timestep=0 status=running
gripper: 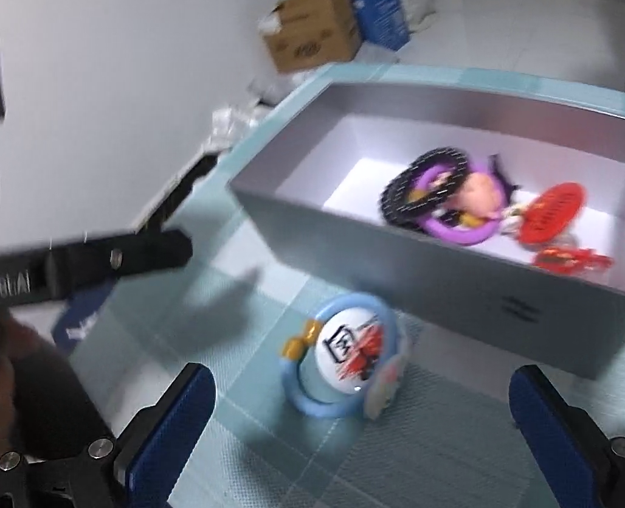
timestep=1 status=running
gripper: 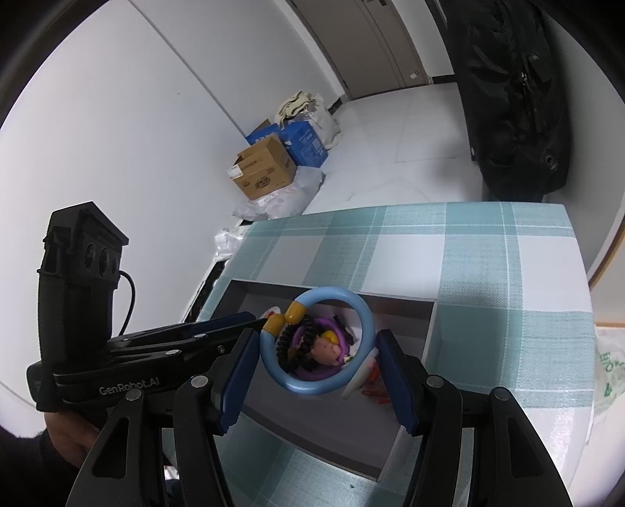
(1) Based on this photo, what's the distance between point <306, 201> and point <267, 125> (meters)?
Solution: 0.644 metres
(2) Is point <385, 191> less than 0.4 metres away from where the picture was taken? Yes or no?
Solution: no
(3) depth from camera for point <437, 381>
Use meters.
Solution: 0.072 metres
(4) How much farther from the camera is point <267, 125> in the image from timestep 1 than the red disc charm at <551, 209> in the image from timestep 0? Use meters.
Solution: 1.122 metres
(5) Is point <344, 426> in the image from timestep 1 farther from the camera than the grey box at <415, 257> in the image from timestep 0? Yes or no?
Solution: yes
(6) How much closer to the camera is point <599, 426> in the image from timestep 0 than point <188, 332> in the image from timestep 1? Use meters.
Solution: 0.061 metres
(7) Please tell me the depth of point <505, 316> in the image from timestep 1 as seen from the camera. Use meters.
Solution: 0.136 metres
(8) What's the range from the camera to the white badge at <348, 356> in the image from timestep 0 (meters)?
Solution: 0.157 metres
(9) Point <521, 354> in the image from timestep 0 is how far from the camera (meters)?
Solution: 0.131 metres
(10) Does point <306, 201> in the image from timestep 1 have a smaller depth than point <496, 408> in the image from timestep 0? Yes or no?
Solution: no
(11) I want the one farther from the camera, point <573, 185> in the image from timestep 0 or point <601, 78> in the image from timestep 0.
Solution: point <601, 78> in the image from timestep 0
